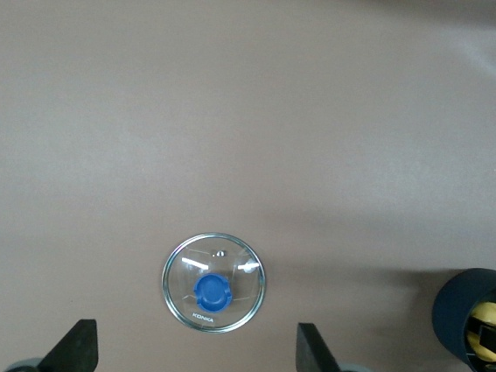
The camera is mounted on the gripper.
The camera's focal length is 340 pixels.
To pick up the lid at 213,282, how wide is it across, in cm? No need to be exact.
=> approximately 17 cm
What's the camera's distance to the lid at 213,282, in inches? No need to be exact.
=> approximately 21 in
